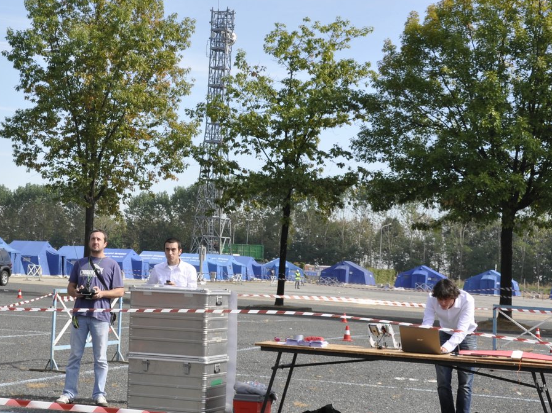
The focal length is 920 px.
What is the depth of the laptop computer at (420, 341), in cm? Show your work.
Endpoints: (400, 338), (442, 341)
True size ≈ 38.5 cm
Size in pixels = √((442 − 400)² + (341 − 338)²) = 42 px
Distance from the camera = focal length × true size / size in pixels = 920 × 38.5 / 42 = 843.3 cm
